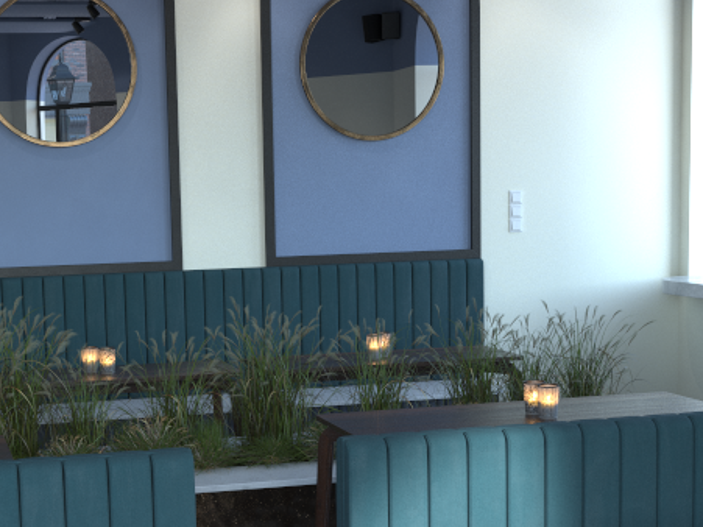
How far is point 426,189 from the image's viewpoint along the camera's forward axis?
8.13 m

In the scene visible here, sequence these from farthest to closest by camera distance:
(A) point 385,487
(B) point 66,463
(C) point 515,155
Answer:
(C) point 515,155 > (A) point 385,487 > (B) point 66,463

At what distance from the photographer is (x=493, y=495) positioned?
144 inches

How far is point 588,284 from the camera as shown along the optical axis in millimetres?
8476

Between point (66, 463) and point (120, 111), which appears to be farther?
point (120, 111)

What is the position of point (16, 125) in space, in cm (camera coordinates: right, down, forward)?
(-180, -74, 736)

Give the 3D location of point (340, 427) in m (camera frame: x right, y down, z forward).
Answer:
(-0.04, 0.58, 4.85)

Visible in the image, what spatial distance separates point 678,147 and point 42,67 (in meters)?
3.83

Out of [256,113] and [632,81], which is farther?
[632,81]

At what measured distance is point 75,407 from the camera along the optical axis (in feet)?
18.0

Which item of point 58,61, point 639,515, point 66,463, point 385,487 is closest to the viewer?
point 66,463

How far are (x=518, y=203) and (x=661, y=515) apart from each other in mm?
4598

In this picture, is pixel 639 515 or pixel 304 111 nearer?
pixel 639 515

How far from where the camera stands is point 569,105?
8.38 meters

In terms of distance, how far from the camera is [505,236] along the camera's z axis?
8294 millimetres

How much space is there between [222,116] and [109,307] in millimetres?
1238

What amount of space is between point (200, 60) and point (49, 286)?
1501 mm

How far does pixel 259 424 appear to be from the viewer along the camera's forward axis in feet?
18.9

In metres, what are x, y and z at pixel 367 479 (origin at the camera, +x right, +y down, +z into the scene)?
(0.04, 0.56, 3.55)

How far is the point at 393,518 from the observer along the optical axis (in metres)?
3.58

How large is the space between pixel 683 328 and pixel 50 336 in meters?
3.84

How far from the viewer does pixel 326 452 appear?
5.12 metres

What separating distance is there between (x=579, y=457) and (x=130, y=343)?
13.9 feet
